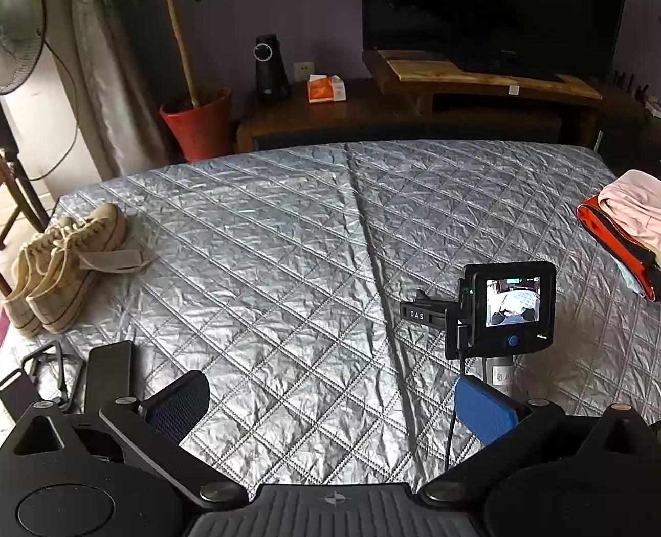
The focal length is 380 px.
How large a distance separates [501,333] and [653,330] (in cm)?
35.7

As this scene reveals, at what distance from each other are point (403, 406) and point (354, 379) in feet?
0.220

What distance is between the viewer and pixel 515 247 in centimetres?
56.7

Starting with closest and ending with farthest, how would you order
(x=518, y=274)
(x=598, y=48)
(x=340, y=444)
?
(x=518, y=274), (x=340, y=444), (x=598, y=48)

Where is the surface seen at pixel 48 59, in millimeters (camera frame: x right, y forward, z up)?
(-908, 846, 694)

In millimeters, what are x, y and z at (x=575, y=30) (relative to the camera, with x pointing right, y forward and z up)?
(951, 1052, 954)

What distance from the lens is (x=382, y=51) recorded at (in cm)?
129.9

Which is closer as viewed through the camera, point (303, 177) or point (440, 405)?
point (440, 405)

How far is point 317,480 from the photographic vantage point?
35.5 centimetres

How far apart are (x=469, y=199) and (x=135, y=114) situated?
3.757 ft

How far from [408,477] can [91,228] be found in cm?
62.2

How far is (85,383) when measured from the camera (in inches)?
16.87

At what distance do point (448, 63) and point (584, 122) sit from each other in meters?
0.622

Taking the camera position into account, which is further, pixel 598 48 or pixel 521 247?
pixel 598 48

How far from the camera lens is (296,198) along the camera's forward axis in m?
0.676

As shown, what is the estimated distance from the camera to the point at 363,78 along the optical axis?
1.455m

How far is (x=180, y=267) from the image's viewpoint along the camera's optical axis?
0.581 meters

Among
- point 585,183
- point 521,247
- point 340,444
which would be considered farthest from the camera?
point 585,183

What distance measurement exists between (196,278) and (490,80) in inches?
44.93

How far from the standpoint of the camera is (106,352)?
18.31 inches

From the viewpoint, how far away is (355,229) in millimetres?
608

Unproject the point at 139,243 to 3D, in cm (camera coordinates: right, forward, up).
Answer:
(-34.1, 62.6, 4.8)

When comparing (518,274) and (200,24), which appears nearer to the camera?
(518,274)
